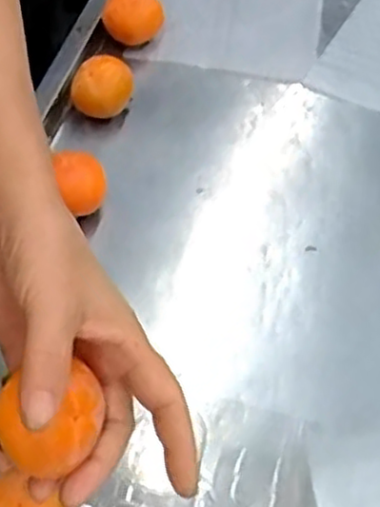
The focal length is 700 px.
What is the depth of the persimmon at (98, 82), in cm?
60.3
